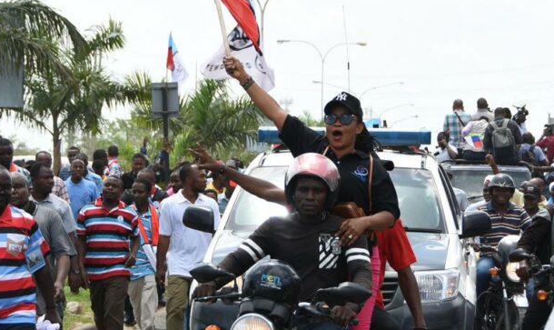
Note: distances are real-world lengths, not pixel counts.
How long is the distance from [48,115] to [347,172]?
25.1 meters

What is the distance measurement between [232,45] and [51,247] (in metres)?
2.96

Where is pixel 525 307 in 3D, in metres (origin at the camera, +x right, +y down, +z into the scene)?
(2.19, 1.26, 11.30)

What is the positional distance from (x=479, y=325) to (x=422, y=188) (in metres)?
2.98

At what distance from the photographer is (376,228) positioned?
6473 mm

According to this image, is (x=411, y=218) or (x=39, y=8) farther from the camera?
(x=39, y=8)

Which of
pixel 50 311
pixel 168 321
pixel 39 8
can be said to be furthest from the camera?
pixel 39 8

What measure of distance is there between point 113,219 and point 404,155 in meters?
2.86

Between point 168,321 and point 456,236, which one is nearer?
point 456,236

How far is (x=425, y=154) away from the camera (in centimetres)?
1018

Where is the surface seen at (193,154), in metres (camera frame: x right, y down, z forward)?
(-0.48, -0.06, 7.35)

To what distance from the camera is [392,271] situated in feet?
26.8

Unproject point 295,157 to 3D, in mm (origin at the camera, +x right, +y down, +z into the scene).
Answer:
(93, -36, 6422)

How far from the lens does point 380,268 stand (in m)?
7.00

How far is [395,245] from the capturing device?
23.7 ft

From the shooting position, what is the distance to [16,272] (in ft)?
23.3

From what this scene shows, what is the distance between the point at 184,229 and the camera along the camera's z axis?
11603 millimetres

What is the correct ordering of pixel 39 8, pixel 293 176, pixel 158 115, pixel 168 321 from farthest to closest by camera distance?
1. pixel 39 8
2. pixel 158 115
3. pixel 168 321
4. pixel 293 176

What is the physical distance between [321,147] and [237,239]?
1963mm

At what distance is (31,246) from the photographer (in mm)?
7323

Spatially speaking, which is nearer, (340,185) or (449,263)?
(340,185)

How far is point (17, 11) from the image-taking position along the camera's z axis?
21.8m

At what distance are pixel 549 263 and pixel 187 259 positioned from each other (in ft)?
11.0
